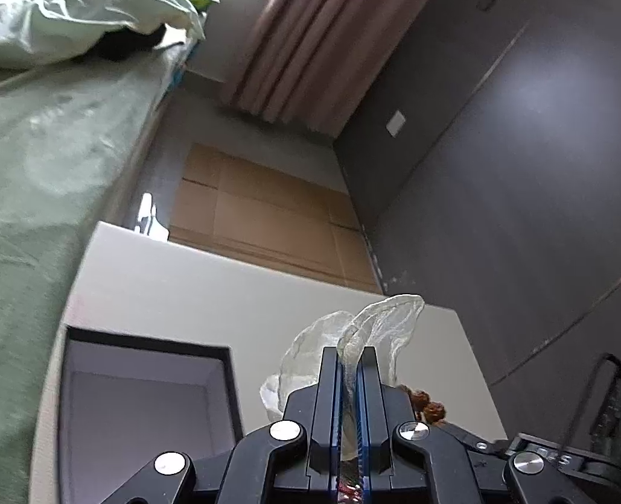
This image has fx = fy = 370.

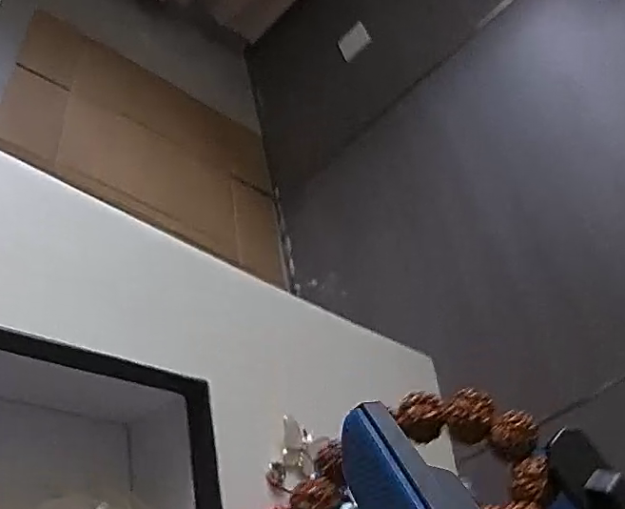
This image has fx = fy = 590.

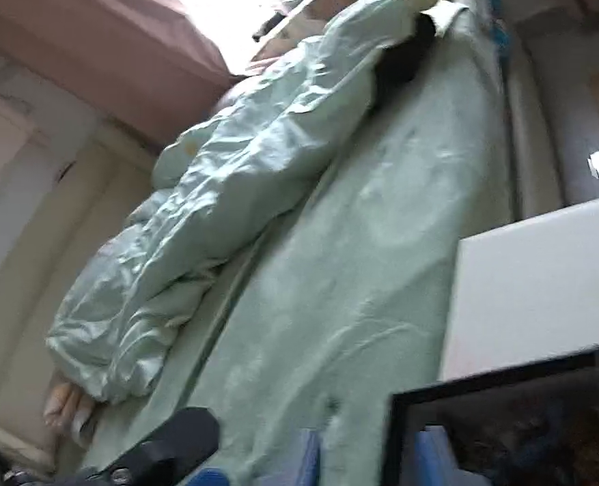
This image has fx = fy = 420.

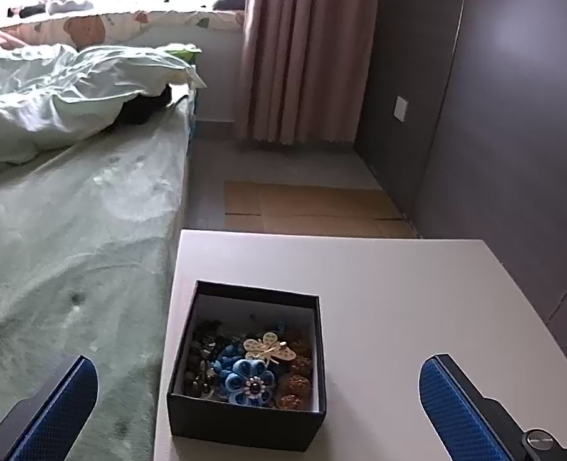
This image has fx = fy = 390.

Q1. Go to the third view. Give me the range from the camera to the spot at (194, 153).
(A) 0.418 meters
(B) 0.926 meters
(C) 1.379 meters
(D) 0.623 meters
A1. C

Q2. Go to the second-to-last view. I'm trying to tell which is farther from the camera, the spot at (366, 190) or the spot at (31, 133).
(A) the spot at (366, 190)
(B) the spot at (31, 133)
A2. B

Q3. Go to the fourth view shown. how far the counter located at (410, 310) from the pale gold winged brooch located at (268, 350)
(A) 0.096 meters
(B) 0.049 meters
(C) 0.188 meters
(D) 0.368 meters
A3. C

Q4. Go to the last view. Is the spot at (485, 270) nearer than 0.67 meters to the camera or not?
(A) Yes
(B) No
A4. A

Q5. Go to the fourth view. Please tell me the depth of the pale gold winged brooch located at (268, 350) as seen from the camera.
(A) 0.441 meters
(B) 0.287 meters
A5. B

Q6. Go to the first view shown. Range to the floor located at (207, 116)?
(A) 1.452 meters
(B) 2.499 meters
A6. A

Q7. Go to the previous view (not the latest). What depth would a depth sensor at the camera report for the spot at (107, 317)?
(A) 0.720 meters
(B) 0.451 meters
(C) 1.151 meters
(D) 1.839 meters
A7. C

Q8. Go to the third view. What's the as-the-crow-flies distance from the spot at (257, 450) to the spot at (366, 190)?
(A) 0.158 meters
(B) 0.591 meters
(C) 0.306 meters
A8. C

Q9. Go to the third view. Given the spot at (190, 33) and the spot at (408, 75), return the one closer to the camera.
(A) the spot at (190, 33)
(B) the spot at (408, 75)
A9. B

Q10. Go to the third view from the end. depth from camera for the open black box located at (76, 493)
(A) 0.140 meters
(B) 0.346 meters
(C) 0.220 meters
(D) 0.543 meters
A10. C

